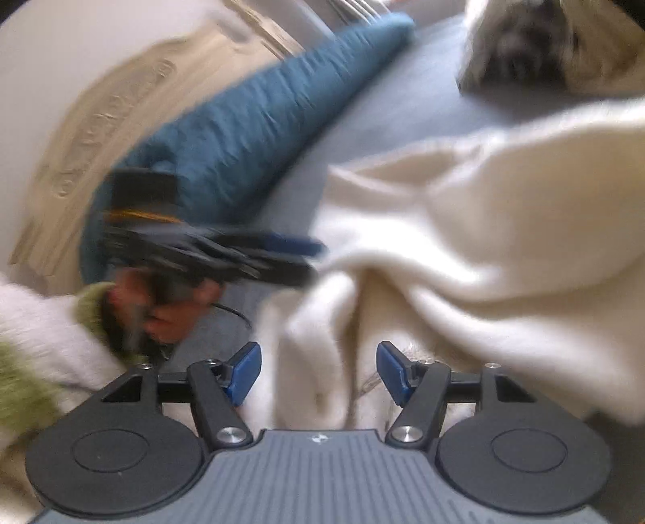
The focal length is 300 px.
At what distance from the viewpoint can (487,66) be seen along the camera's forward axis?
1.067 ft

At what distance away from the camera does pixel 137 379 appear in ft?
0.257

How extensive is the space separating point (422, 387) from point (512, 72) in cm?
45.8

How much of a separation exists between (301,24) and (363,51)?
0.902 meters

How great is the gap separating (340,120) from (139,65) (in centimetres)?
101.1

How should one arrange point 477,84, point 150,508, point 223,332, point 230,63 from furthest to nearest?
point 230,63, point 223,332, point 477,84, point 150,508

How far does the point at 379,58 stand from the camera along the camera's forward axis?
0.742m

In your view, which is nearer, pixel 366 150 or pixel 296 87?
pixel 366 150

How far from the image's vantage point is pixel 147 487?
37mm

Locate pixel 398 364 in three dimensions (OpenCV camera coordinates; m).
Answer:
(0.028, 0.031, 0.104)

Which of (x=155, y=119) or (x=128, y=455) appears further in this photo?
(x=155, y=119)

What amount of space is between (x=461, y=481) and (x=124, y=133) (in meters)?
1.403

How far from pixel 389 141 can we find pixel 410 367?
476 mm

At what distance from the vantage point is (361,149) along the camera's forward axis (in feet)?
1.770

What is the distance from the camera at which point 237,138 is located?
0.692 m

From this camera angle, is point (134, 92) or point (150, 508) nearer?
point (150, 508)

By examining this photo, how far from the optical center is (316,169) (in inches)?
25.20

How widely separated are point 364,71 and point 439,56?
242 millimetres

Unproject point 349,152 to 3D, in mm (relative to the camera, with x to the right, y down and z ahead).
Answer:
(54, -256, 569)

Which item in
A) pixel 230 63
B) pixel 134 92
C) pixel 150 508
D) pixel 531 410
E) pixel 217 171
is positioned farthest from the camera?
pixel 230 63

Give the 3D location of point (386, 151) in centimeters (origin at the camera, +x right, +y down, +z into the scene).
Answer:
(10.7, -21.5, 46.7)

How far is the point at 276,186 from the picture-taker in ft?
2.522

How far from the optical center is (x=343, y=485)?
0.045m
